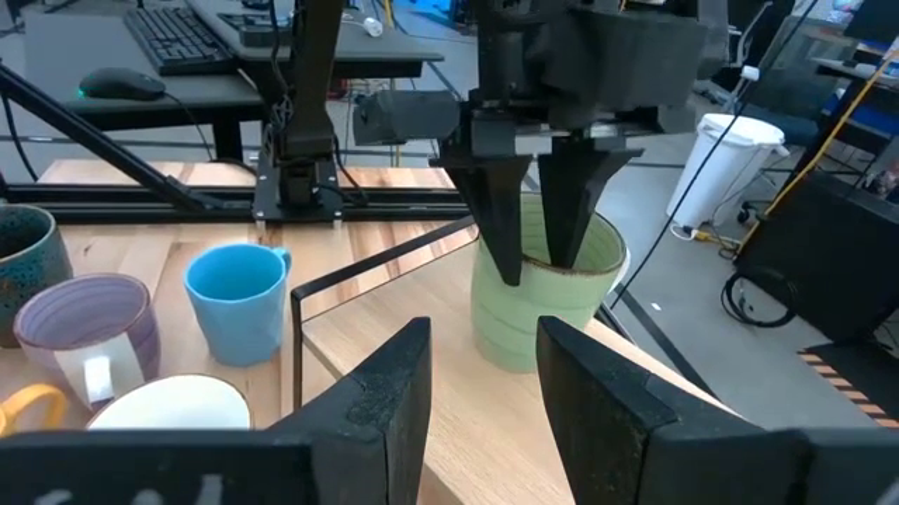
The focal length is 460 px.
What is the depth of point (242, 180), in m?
0.739
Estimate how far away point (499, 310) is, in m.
0.297
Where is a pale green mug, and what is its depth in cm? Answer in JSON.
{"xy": [563, 293], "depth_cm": 26.9}
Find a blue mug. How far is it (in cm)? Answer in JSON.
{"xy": [235, 275], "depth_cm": 46.9}
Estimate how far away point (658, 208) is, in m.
2.923
